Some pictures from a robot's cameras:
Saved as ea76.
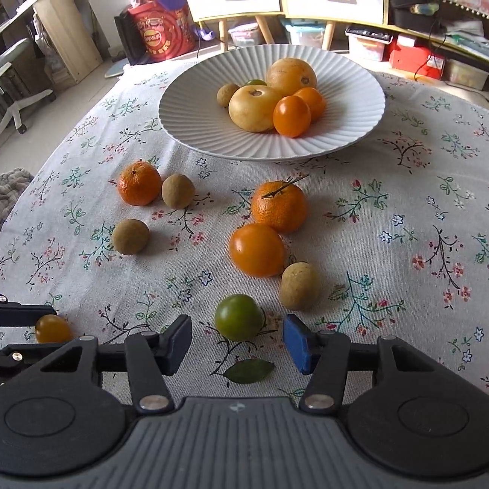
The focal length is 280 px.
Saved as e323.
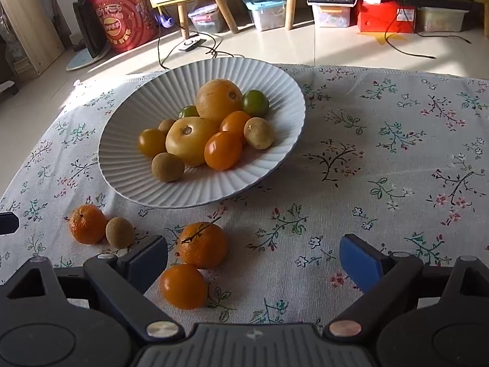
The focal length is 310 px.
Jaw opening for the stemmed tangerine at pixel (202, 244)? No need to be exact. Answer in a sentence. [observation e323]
That'd be about 4 cm.
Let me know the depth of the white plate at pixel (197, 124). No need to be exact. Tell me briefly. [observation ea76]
23 cm.
